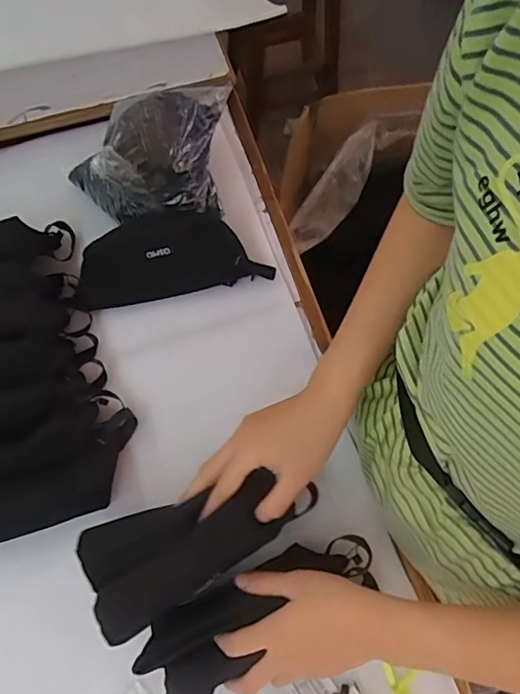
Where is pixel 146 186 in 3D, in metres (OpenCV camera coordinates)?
(-0.123, -0.174, 0.588)

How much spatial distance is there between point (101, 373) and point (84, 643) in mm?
277

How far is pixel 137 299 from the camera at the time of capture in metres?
0.639

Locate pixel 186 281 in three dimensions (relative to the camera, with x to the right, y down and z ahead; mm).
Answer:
(-86, -77, 637)

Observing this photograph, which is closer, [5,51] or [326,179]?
[5,51]

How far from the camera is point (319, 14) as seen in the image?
1.605 meters

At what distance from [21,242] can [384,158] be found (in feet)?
2.421

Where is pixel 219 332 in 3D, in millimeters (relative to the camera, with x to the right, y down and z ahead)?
(-47, -17, 633)

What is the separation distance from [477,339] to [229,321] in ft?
1.313

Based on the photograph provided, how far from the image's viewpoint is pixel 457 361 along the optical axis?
0.933 ft

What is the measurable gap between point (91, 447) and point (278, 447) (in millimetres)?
233

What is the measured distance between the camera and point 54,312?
0.610 meters

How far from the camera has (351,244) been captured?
108.0 centimetres

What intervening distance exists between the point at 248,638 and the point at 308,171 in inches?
34.90

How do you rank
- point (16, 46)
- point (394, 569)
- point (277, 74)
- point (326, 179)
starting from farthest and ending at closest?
point (277, 74), point (326, 179), point (394, 569), point (16, 46)

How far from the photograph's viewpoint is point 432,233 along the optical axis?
0.432 m

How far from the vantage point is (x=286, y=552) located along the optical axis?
545mm

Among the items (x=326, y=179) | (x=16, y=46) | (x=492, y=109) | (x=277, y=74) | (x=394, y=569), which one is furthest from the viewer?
(x=277, y=74)

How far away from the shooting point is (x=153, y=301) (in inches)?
25.36

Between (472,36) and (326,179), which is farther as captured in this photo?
(326,179)

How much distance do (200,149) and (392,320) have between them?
321 millimetres

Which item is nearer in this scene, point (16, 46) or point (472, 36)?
point (472, 36)

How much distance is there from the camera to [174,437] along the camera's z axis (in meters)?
0.594
